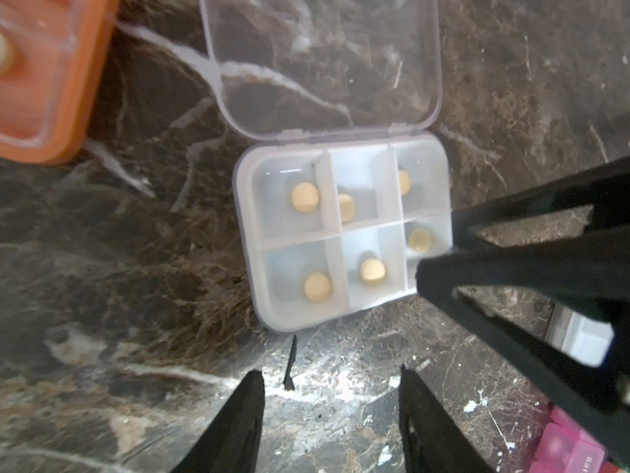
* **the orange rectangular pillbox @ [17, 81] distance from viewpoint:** 8 cm.
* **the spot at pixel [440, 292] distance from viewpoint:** 10 cm.
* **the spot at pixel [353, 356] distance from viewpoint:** 13 cm.
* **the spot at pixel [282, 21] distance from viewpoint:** 11 cm.
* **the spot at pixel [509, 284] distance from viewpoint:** 8 cm.
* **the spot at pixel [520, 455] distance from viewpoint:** 18 cm.
